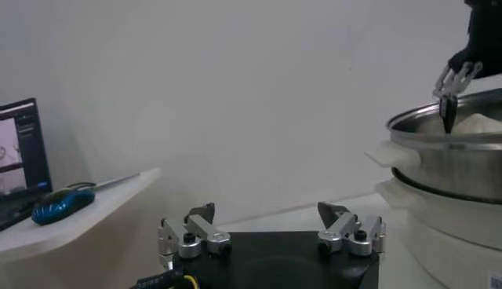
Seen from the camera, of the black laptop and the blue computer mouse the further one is the black laptop.
